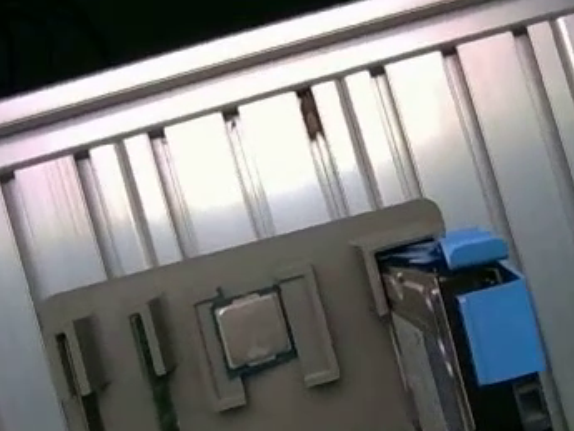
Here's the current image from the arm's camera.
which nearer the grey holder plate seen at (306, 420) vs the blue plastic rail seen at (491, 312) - the blue plastic rail
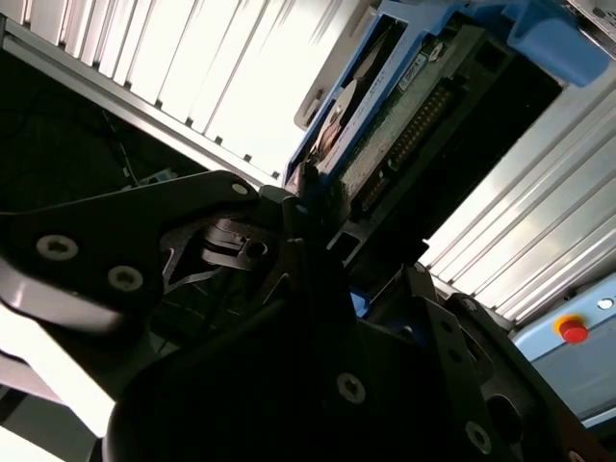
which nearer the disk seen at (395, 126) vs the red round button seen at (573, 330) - the disk
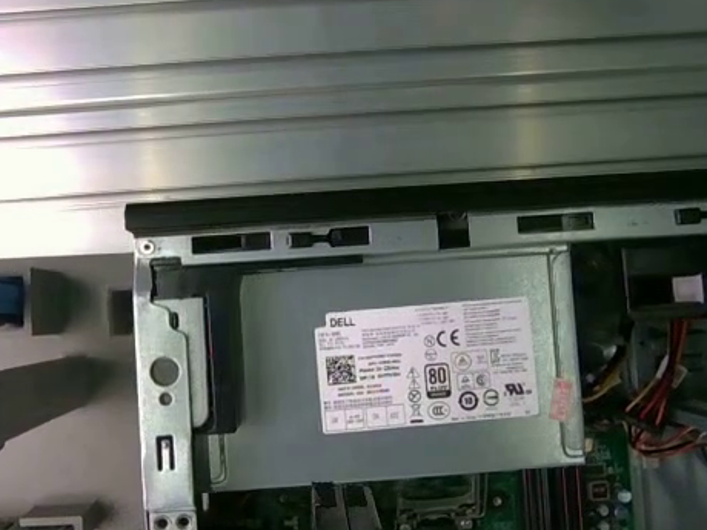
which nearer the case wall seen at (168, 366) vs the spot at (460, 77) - the case wall seen at (168, 366)
